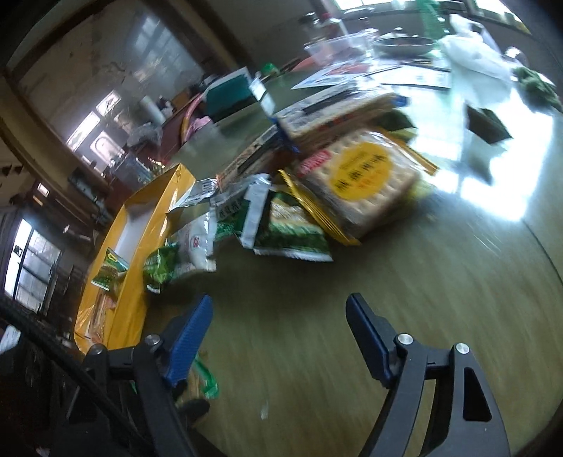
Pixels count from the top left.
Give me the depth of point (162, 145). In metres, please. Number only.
1.154
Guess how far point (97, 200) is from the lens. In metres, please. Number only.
0.991
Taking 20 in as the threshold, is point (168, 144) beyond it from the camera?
yes
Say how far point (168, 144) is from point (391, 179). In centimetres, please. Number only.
143.1
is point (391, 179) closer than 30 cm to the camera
yes
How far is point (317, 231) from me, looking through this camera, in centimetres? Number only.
14.7
